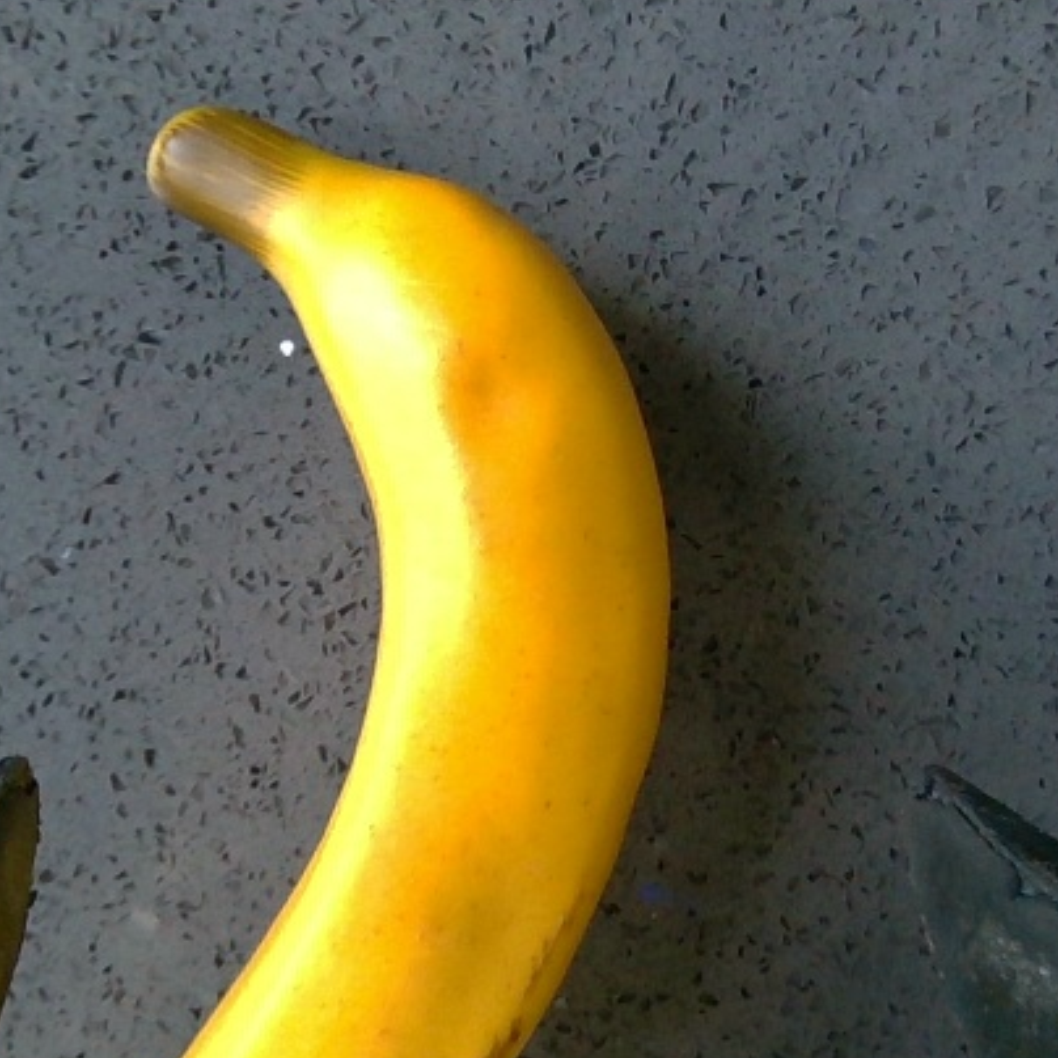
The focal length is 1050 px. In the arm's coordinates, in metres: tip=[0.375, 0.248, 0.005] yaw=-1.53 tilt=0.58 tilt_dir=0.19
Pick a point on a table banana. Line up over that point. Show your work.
Table banana: pixel (412, 965)
Where the gripper would land: (471, 753)
Offset right in the picture ≈ -0.007 m
Offset up in the picture ≈ -0.028 m
Picture right, in the arm's axes = (cos(yaw), sin(yaw)) = (cos(-1.53), sin(-1.53)) = (0.041, -0.999)
Picture up, in the arm's axes = (-sin(yaw), cos(yaw)) = (0.999, 0.041)
Move = offset right · picture right + offset up · picture up = -0.007 · (0.041, -0.999) + (-0.028) · (0.999, 0.041) = (-0.028, 0.006) m
Target = tip + move = (0.375, 0.248) + (-0.028, 0.006) = (0.347, 0.254) m
Distance to move = √((-0.028)² + 0.006²) = 0.029 m
Lined up before moving (within 0.02 m)? 0.029 ≥ 0.02, so no
